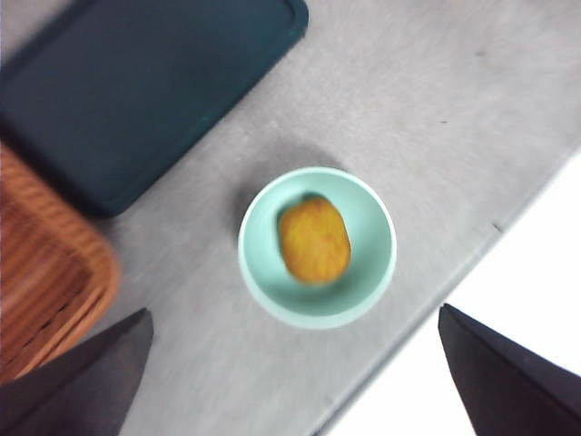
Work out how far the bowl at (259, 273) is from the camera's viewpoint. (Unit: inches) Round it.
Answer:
13 inches.
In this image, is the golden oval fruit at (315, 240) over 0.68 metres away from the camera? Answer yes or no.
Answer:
No.
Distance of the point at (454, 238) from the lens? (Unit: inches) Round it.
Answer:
15 inches.
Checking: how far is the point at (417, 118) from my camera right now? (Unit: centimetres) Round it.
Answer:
38 centimetres.
